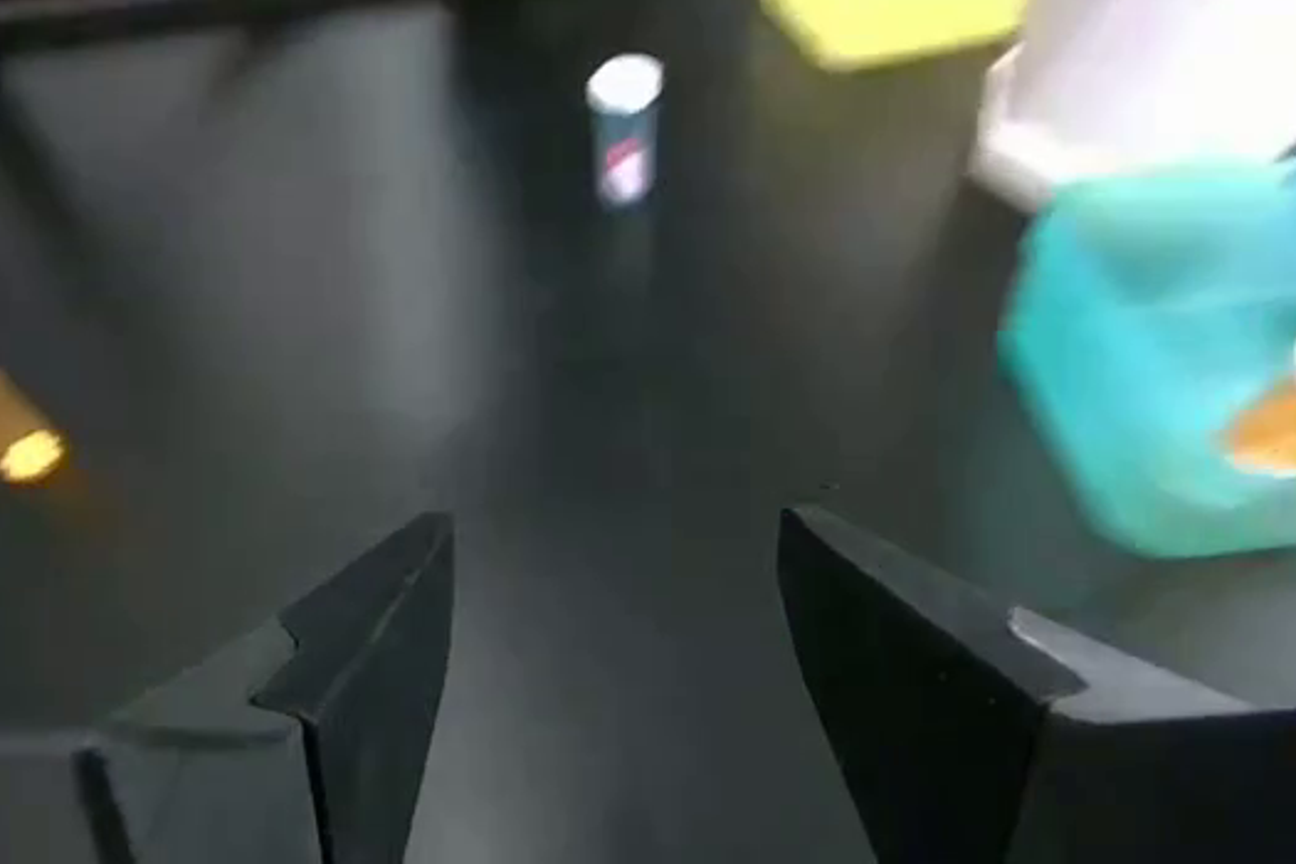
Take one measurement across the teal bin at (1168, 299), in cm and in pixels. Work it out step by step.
Physical size ~ 13.4 cm
Opposite edges: (1176, 169), (1176, 554)
Size in pixels = 554 - 169 = 385 px
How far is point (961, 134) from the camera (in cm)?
39.8
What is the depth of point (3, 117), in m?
0.459
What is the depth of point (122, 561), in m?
0.288
